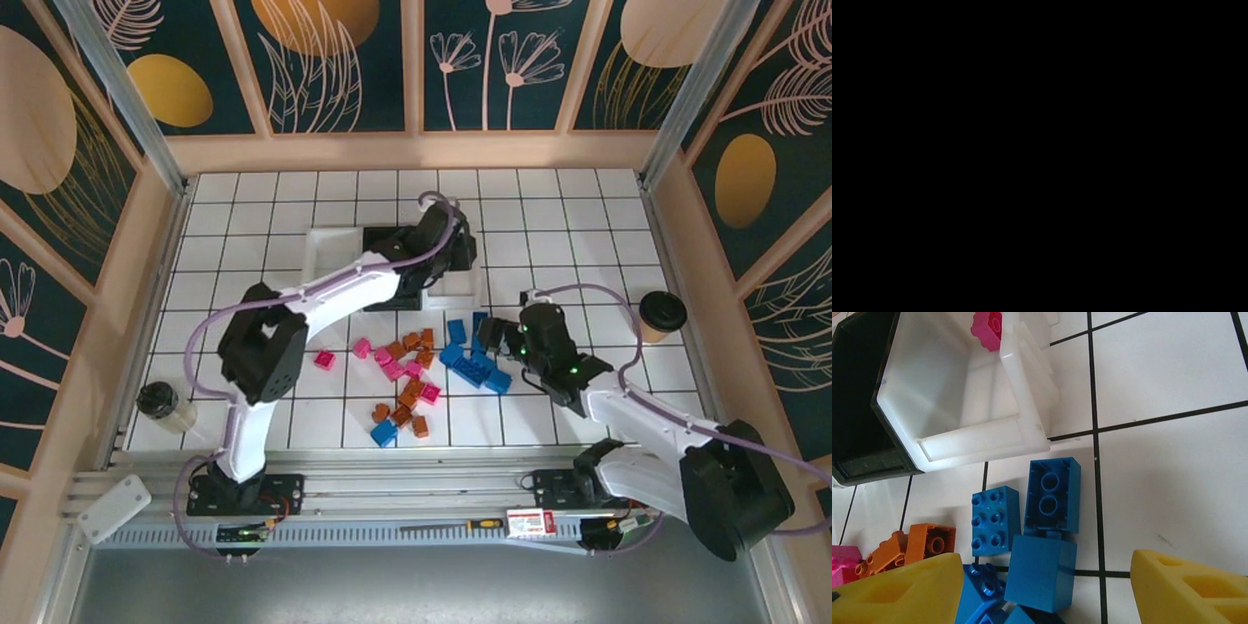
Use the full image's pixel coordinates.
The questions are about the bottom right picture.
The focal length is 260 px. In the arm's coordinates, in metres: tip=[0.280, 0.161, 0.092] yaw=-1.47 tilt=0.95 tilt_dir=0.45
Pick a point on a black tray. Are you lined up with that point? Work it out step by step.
Black tray: at (858, 409)
Spot straight below the gripper: (1103, 570)
Error right in the image ≈ -0.245 m
Error up in the image ≈ 0.175 m
Image right, in the arm's axes = (cos(yaw), sin(yaw)) = (cos(-1.47), sin(-1.47)) = (0.101, -0.995)
Image up, in the arm's axes = (-sin(yaw), cos(yaw)) = (0.995, 0.101)
Move = error right · image right + error up · image up = -0.245 · (0.101, -0.995) + 0.175 · (0.995, 0.101) = (0.149, 0.261) m
Target = tip + move = (0.280, 0.161) + (0.149, 0.261) = (0.429, 0.422) m
Length of the move = √(0.149² + 0.261²) = 0.301 m
Lined up (within 0.02 m)? 0.301 ≥ 0.02, so no
